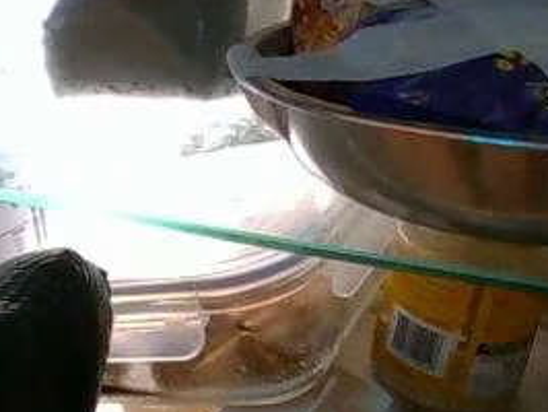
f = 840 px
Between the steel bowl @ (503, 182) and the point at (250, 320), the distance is 136 mm.
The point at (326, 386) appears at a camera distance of 296 mm.
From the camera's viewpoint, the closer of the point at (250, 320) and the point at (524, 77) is the point at (524, 77).
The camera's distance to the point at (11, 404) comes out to 70 mm.
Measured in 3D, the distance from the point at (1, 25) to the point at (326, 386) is 179 mm.
